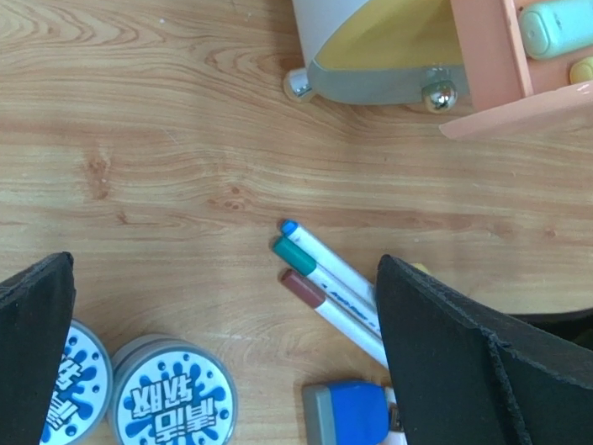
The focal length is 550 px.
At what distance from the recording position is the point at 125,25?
351 millimetres

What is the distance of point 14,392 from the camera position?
10.2 cm

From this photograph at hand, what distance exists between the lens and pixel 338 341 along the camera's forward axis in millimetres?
388

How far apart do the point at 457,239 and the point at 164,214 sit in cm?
22.9

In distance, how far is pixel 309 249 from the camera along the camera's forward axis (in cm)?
37.5

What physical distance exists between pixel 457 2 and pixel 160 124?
0.659ft

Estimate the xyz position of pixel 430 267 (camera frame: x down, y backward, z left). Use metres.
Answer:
(0.033, -0.427, -0.098)

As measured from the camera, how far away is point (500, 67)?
218 millimetres

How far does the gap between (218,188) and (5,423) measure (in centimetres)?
27.3

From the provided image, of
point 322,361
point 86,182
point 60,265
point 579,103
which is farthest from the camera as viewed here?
point 322,361

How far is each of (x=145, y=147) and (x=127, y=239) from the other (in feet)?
0.201

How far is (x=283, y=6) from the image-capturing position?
1.325 ft

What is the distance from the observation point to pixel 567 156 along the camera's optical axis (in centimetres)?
50.2

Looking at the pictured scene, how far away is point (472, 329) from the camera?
0.097 metres

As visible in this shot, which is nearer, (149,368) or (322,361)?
(149,368)

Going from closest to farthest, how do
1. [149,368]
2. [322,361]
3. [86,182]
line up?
[149,368] → [86,182] → [322,361]

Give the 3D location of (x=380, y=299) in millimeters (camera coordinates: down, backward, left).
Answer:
(20, -149, -21)

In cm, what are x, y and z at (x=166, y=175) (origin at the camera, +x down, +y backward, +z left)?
(-3.1, -35.1, 8.6)

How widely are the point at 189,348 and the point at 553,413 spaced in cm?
22.2

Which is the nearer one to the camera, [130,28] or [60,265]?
[60,265]

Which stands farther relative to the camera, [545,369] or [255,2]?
[255,2]

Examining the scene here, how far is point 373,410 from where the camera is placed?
1.205 ft

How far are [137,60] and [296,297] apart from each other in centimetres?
19.3
